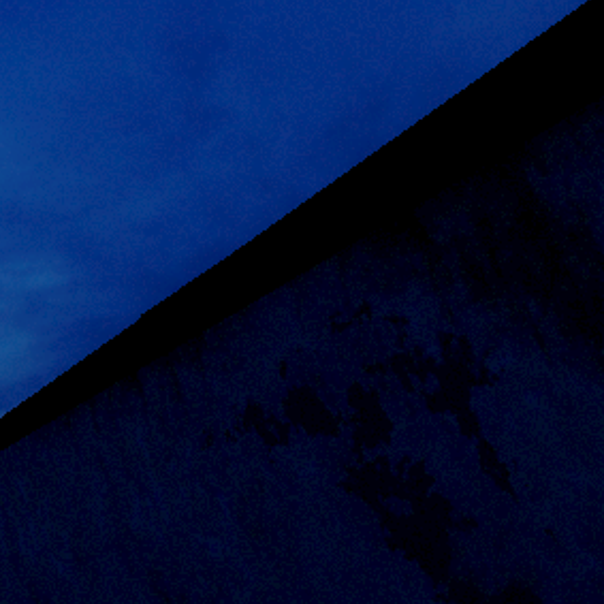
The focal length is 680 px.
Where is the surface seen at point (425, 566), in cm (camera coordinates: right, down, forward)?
(50, 110, 302)

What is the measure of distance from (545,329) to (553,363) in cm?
12

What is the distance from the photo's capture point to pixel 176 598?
14.9ft

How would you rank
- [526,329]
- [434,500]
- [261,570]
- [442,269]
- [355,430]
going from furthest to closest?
[261,570] > [355,430] > [434,500] > [442,269] > [526,329]

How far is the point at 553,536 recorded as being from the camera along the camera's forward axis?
8.51 feet

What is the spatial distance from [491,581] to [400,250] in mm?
1323

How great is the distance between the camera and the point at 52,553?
6001mm

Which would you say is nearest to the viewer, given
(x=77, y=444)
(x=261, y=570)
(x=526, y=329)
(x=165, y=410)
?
(x=526, y=329)

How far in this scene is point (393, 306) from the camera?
295 cm

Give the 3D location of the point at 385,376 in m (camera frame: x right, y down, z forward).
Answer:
(0.34, 0.32, 3.04)

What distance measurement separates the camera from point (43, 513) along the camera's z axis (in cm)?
605

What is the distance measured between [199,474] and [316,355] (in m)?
1.35

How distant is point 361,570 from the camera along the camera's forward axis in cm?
329

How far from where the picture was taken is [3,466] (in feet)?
22.0

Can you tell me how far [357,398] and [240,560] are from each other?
1440 millimetres

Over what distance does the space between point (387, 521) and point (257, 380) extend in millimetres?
971

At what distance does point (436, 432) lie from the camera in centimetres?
289

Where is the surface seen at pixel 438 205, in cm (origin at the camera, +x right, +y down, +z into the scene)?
(52, -38, 273)

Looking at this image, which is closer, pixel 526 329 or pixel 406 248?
pixel 526 329

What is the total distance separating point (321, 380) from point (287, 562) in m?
1.06

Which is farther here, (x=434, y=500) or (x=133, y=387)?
(x=133, y=387)

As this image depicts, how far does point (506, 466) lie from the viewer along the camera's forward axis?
106 inches

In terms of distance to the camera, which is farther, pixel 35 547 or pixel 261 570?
pixel 35 547
